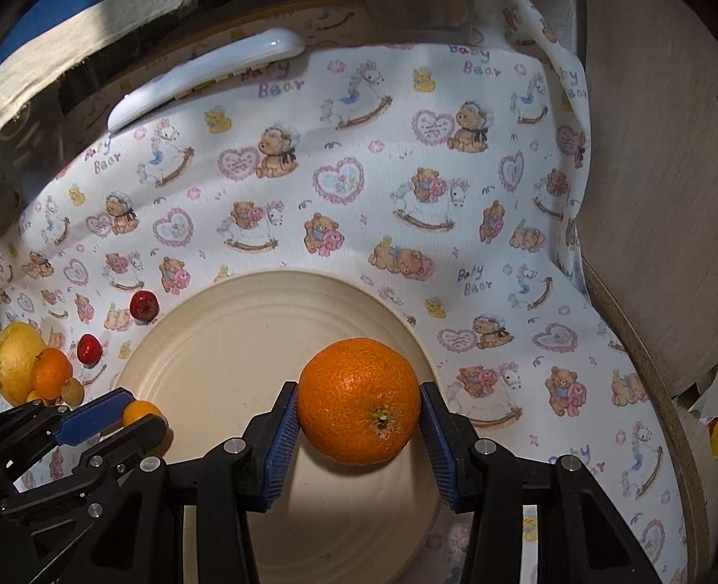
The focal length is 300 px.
Could you estimate how far the spot at pixel (x=397, y=397) is from the camera? Reply in plain English. -> Along the camera's viewing axis, the spot at pixel (x=397, y=397) is 9.6 centimetres out.
Answer this for the image: the spot at pixel (x=365, y=265) closer to the camera than the spot at pixel (x=176, y=121)? Return a boolean. -> False
Would you say the spot at pixel (x=343, y=249) lies more than 40 centimetres from where the camera is? Return a boolean. -> False
